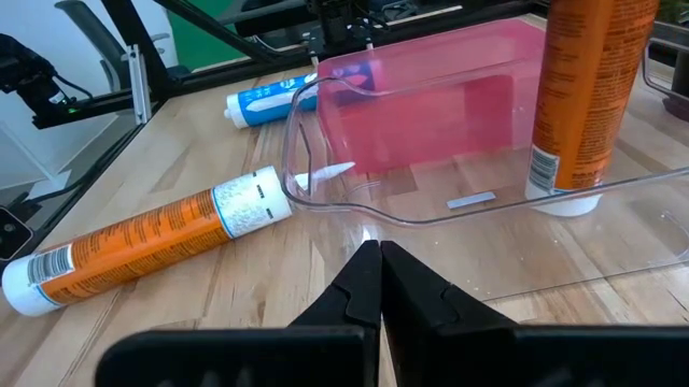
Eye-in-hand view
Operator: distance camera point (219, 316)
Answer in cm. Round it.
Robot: 25 cm
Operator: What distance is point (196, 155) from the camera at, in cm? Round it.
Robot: 47 cm
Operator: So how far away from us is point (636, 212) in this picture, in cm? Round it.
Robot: 24 cm
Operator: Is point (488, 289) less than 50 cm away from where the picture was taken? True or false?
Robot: True
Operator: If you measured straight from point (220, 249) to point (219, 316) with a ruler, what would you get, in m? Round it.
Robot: 0.07 m
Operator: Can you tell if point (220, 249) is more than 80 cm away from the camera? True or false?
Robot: False
